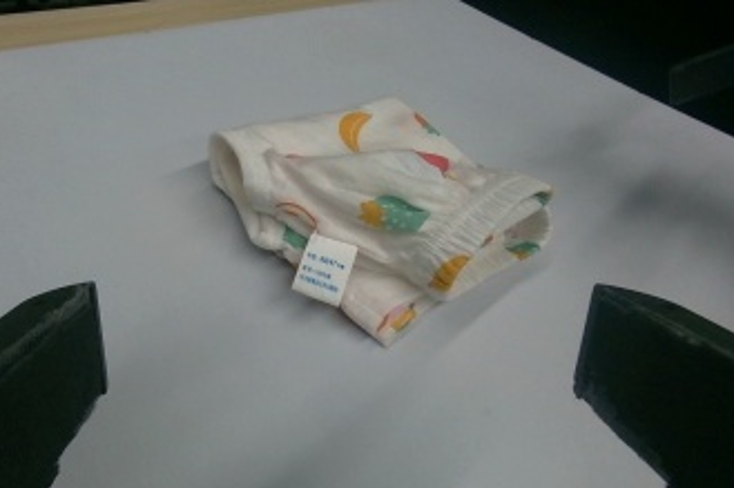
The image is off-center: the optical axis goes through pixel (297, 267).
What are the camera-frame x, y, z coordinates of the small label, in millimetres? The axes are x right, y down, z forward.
12, 0, 207
